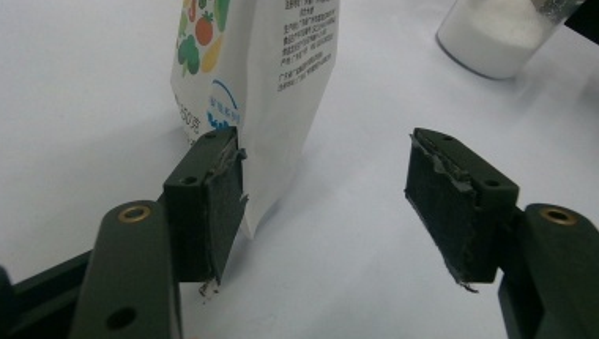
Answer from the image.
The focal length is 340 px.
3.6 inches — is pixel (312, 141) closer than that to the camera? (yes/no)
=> no
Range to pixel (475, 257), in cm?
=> 7.9 centimeters.
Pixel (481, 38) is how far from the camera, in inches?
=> Looks like 10.6 inches.
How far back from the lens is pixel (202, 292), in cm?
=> Close to 11.8 centimeters.
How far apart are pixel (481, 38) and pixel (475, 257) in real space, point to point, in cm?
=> I get 25.0 centimeters.
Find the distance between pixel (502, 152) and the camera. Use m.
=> I'd say 0.226 meters.
